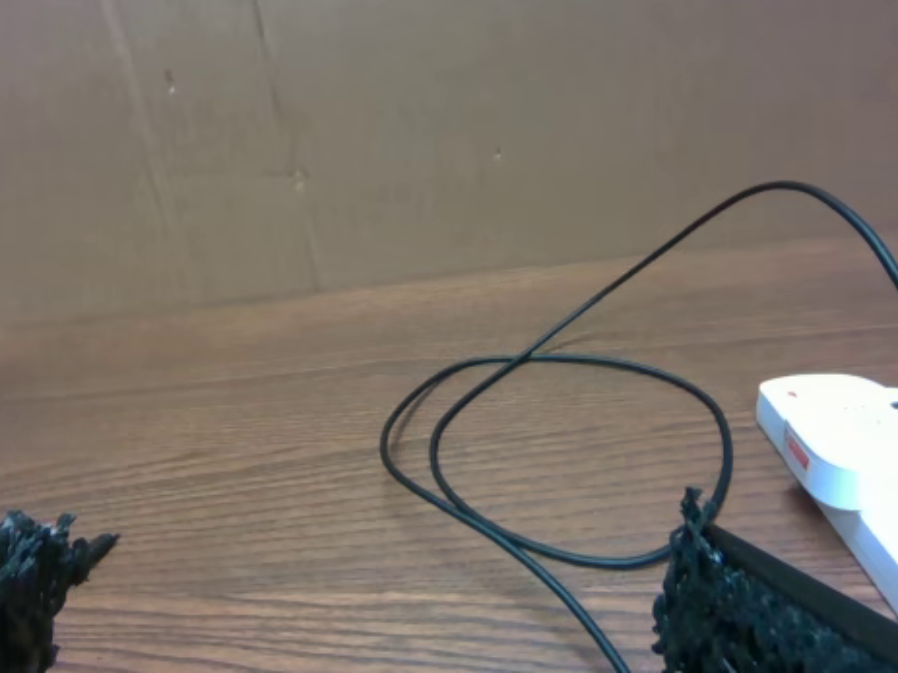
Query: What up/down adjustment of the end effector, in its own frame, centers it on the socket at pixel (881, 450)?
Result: The up/down offset of the socket at pixel (881, 450) from the tool axis, in the gripper frame, is 8.6 centimetres down.
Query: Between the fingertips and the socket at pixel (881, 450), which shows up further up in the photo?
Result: The socket at pixel (881, 450) is further up in the photo.
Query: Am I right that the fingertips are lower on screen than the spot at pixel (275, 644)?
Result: No.
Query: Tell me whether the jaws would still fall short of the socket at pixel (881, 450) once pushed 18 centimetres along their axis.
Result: no
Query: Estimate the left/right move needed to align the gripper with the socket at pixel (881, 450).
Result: Seen from the wrist camera, the socket at pixel (881, 450) is offset from the fingertips by 21.1 centimetres right.
